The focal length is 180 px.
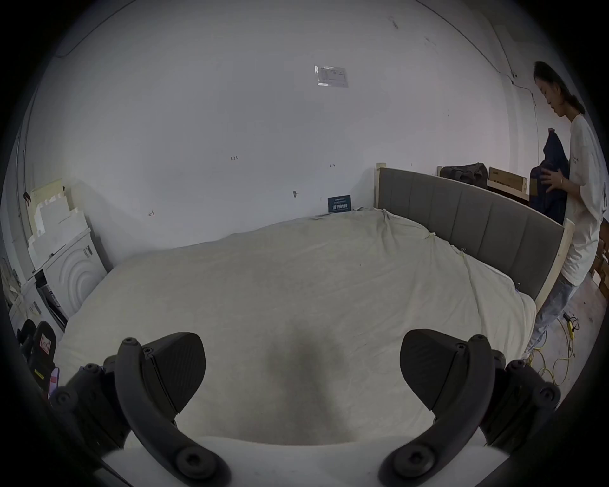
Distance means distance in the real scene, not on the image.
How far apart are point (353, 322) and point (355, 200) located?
1011 millimetres

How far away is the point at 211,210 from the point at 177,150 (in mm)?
450

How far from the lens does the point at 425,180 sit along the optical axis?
2.436 feet

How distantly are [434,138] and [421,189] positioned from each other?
1.017 metres

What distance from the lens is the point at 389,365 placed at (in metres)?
0.318

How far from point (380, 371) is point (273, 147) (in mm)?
1144

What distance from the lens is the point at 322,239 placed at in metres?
0.871

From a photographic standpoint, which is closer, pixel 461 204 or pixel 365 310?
pixel 365 310

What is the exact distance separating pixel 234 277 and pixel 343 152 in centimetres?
101.6

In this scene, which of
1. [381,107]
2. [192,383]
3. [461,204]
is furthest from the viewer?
[381,107]

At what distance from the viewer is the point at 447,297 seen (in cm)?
43.9

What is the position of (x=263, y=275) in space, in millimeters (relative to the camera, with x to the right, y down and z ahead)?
(-155, 118, 657)

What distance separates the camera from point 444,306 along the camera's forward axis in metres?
0.415

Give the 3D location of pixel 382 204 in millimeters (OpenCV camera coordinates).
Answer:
(531, -271, 1139)

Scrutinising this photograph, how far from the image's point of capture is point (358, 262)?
0.664m

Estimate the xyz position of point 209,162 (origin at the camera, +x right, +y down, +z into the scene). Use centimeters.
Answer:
(-56.6, -48.2, 90.7)

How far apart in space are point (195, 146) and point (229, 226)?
550 millimetres

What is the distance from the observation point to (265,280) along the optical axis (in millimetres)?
632

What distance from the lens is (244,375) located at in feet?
1.071

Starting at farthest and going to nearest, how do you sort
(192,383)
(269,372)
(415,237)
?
(415,237), (269,372), (192,383)

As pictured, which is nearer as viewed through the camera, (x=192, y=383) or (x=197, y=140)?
(x=192, y=383)

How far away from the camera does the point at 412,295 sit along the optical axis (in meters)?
0.480

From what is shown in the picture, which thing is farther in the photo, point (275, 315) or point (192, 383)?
point (275, 315)
